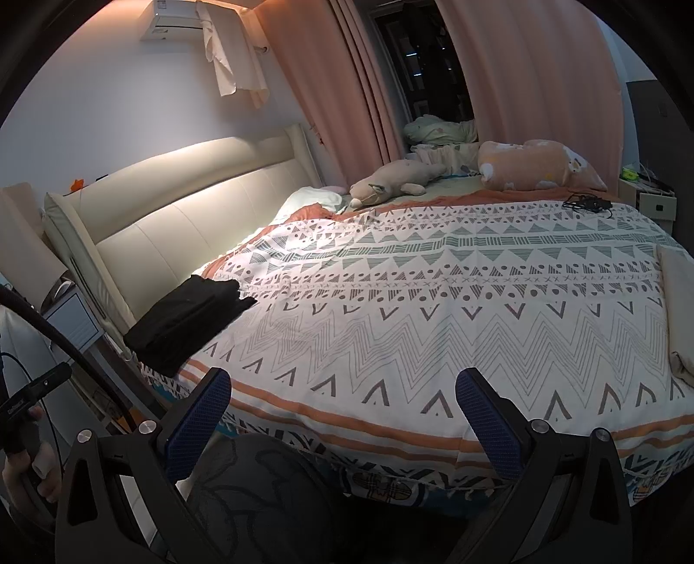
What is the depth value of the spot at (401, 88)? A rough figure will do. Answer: Approx. 80 inches
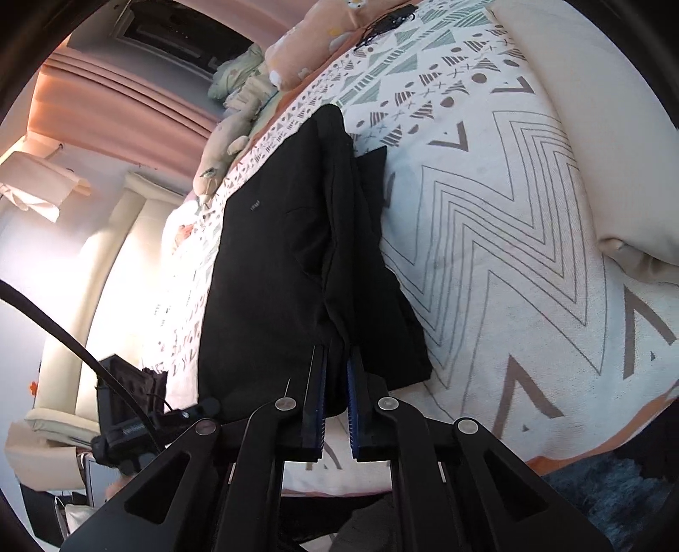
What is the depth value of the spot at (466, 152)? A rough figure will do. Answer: Approx. 6 inches
